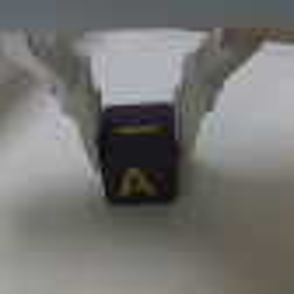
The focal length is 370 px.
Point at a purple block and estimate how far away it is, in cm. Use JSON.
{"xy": [138, 148], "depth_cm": 17.1}
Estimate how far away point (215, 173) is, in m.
0.193
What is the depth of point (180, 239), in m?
0.170
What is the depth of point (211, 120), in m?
0.219
